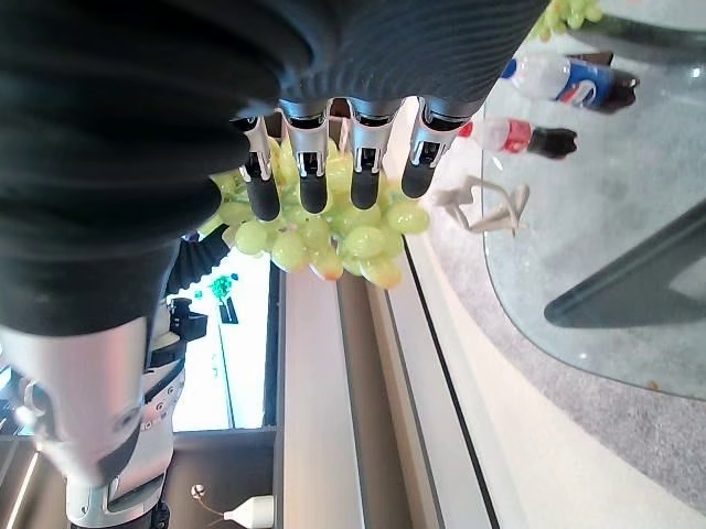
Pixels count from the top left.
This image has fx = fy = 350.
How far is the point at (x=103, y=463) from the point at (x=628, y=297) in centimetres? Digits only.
71.1
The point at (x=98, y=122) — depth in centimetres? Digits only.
4.3
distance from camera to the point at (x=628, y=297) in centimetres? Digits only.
56.8
